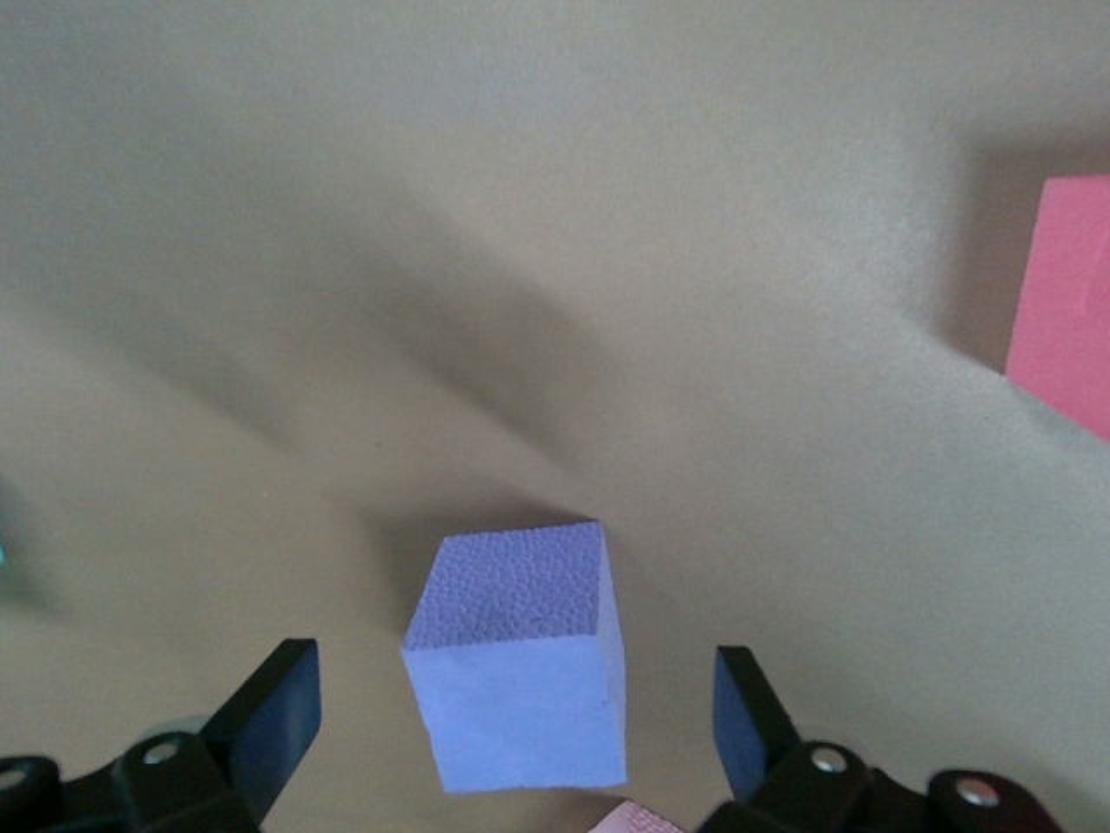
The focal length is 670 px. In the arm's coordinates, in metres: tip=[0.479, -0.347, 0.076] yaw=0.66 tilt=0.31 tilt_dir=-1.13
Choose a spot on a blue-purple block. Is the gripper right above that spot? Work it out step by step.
Blue-purple block: at (514, 649)
Spot straight below the gripper: (547, 506)
Gap right in the picture: about -0.005 m
Gap up in the picture: about -0.015 m
Picture right, in the arm's axes = (cos(yaw), sin(yaw)) = (cos(0.66), sin(0.66)) = (0.790, 0.613)
Picture up, in the arm's axes = (-sin(yaw), cos(yaw)) = (-0.613, 0.790)
Move = gap right * picture right + gap up * picture up = -0.005 * (0.790, 0.613) + (-0.015) * (-0.613, 0.790) = (0.005, -0.015) m
Goal = tip + move = (0.479, -0.347) + (0.005, -0.015) = (0.484, -0.362) m
Length of the move = sqrt(0.005^2 + (-0.015)^2) = 0.016 m
Lined up (within 0.02 m)? 0.016 < 0.02, so yes
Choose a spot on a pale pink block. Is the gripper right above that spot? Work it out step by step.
Pale pink block: at (1058, 360)
Spot straight below the gripper: (547, 506)
Gap right in the picture: about 0.147 m
Gap up in the picture: about 0.064 m
Picture right, in the arm's axes = (cos(yaw), sin(yaw)) = (cos(0.66), sin(0.66)) = (0.790, 0.613)
Picture up, in the arm's axes = (-sin(yaw), cos(yaw)) = (-0.613, 0.790)
Move = gap right * picture right + gap up * picture up = 0.147 * (0.790, 0.613) + 0.064 * (-0.613, 0.790) = (0.077, 0.141) m
Goal = tip + move = (0.479, -0.347) + (0.077, 0.141) = (0.556, -0.206) m
Length of the move = sqrt(0.077^2 + 0.141^2) = 0.161 m
Lined up (within 0.02 m)? 0.161 >= 0.02, so no
